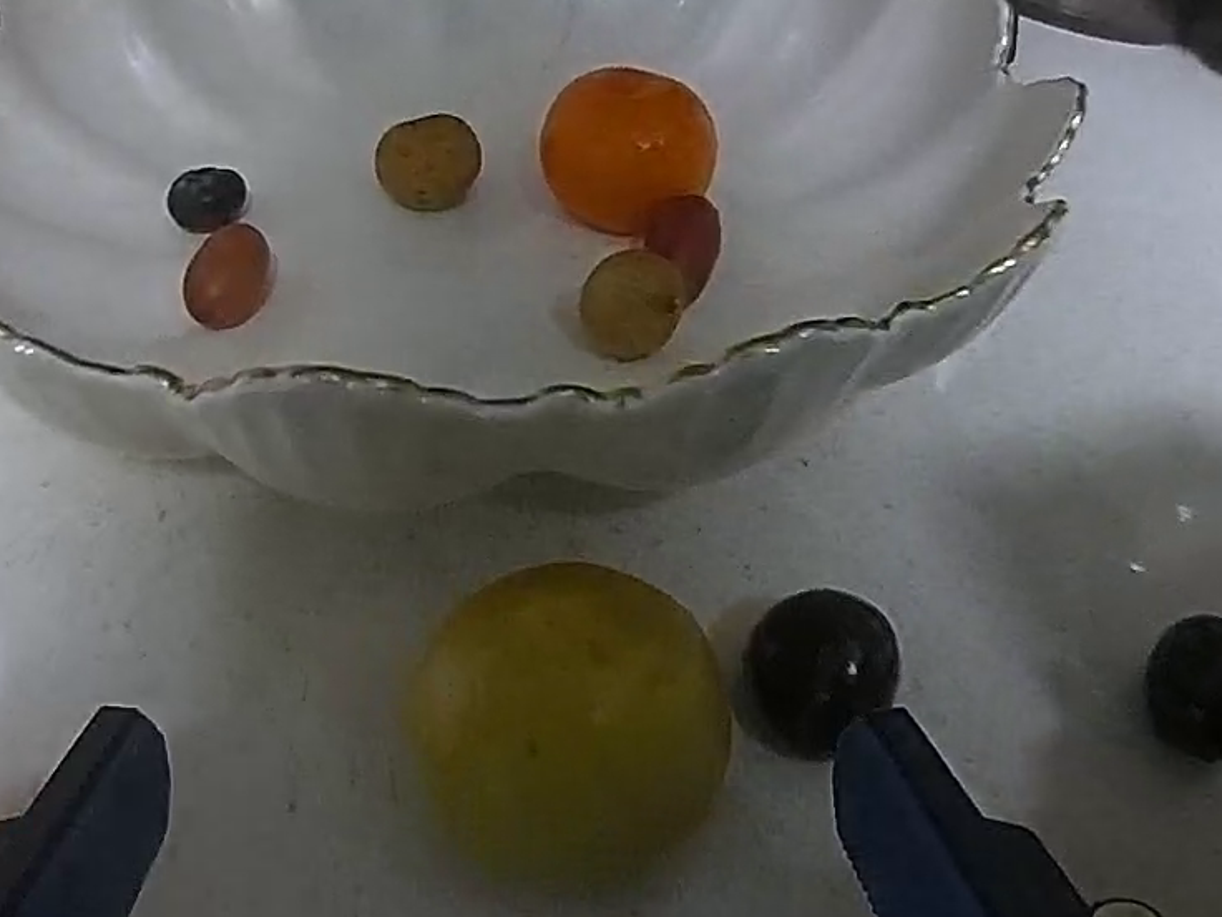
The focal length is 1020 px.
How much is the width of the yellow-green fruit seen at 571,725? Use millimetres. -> 45 mm
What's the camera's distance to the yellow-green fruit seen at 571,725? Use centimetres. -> 13.0 cm
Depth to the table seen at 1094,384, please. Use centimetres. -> 23.1 cm
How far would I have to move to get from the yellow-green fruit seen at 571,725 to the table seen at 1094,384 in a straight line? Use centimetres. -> 18.3 cm
